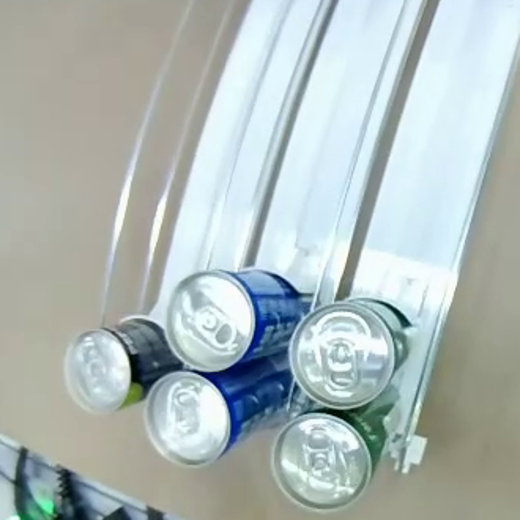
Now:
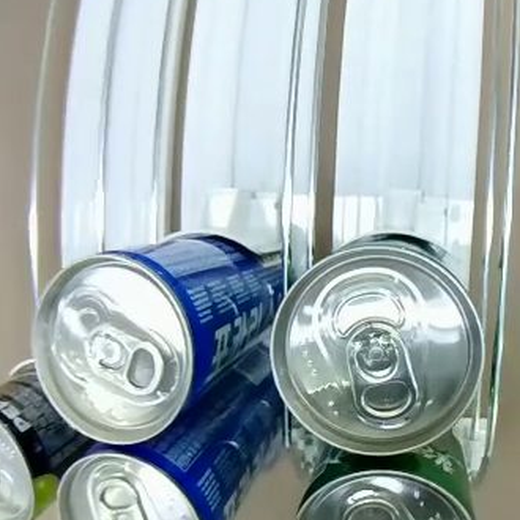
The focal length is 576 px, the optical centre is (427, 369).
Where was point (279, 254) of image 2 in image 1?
[311, 295]
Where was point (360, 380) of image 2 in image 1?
[330, 367]
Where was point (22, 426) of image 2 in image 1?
[133, 350]
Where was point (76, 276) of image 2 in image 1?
[198, 278]
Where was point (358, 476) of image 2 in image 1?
[318, 416]
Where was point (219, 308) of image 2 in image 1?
[271, 316]
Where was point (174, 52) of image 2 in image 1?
[277, 142]
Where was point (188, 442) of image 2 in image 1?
[233, 382]
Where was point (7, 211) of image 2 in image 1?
[135, 212]
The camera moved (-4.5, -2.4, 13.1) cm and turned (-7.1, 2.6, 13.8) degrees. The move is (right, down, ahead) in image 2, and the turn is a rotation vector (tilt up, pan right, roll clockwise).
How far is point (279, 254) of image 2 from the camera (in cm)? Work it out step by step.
Match in image 1: (311, 295)
Lens distortion: too large to triangulate
Estimated depth ≈ 25.4 cm
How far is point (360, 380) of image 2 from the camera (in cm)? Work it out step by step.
Match in image 1: (330, 367)
Lens distortion: small
Without the rotation = (330, 367) rotated by (7.1, -2.6, -13.8) degrees = (296, 322)
Shift in x = 296 − 360 = -64 px
Pixels from centre = 296 − 427 = -131 px
Depth = (focal length × move right − pixels from centre × move ahead) / shift = (576 × (-4.5) − (-131) × 13.1) / (-64) = (-2592 − (-1716.1)) / (-64) = -875.9 / (-64) = 13.7 cm
